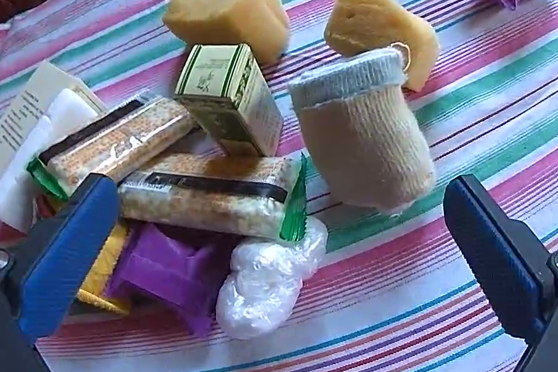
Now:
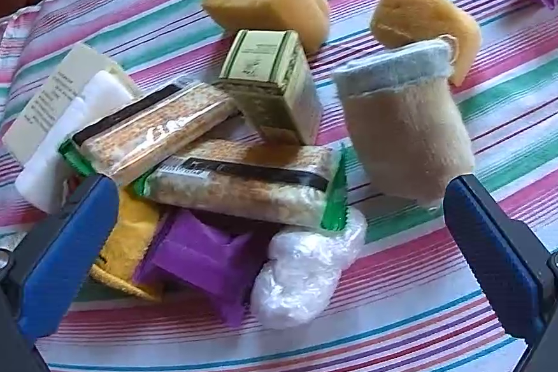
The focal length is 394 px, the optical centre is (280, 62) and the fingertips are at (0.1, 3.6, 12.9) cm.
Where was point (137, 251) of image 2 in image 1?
[106, 266]
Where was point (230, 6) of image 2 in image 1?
[189, 20]
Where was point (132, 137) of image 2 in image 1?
[96, 154]
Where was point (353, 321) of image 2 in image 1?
[320, 330]
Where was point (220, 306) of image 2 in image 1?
[187, 318]
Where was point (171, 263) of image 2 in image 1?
[139, 277]
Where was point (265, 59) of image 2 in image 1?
[218, 74]
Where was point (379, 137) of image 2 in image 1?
[333, 148]
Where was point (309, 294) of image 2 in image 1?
[270, 304]
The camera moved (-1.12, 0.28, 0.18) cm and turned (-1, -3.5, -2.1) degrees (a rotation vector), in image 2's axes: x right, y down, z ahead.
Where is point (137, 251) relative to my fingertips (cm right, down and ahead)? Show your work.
Match in image 1: (106, 266)
Lens distortion: too large to triangulate
Depth by eye ≈ 18.3 cm
Right of the camera ≈ -7.7 cm
Down from the camera ≈ 10.1 cm
Offset = (right, down, depth) − fingertips = (-7.7, 10.1, 18.3) − (0.1, 3.6, 12.9) = (-7.8, 6.5, 5.4) cm
Between the fingers? no
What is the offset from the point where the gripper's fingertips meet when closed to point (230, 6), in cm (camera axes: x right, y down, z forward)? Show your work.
Match in image 1: (189, 20)
Lens distortion: too large to triangulate
Depth by eye ≈ 25.6 cm
Right of the camera = (x − centre x) × depth ÷ focal length = (230 − 280) × 25.6 ÷ 394 = -3.2 cm
Down from the camera = (y − centre y) × depth ÷ focal length = (6 − 62) × 25.6 ÷ 394 = -3.6 cm
Offset = (right, down, depth) − fingertips = (-3.2, -3.6, 25.6) − (0.1, 3.6, 12.9) = (-3.3, -7.2, 12.7) cm
Between the fingers? no
